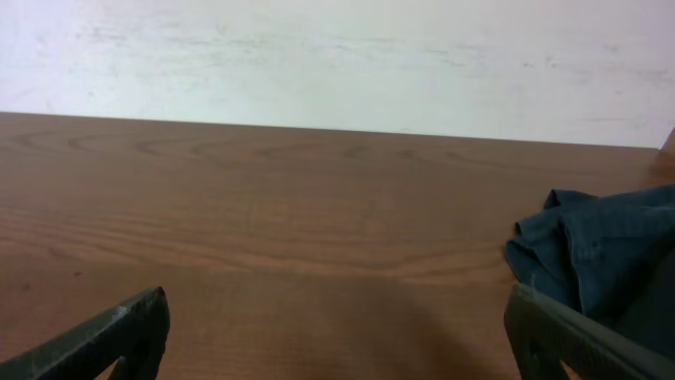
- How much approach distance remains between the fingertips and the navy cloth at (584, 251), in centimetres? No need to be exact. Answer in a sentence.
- The axial distance from the jaws to the navy cloth at (584, 251) is 17cm.
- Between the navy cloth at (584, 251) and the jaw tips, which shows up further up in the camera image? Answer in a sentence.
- In the camera image, the navy cloth at (584, 251) appears further up.
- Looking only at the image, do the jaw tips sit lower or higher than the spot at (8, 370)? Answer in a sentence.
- In the image, the jaw tips appear higher than the spot at (8, 370).
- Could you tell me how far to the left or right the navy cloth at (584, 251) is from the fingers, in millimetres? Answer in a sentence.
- To line the gripper up with the navy cloth at (584, 251), it needs to move 211mm right.
